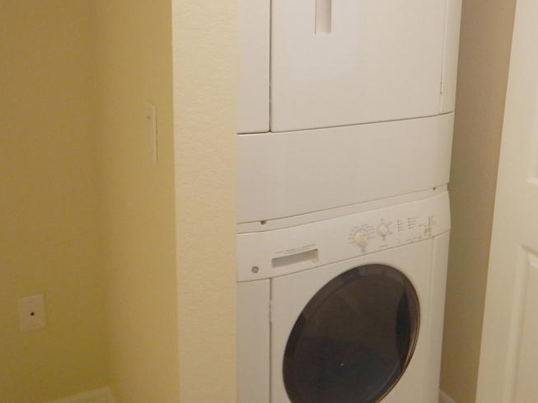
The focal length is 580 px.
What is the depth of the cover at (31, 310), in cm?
184.1
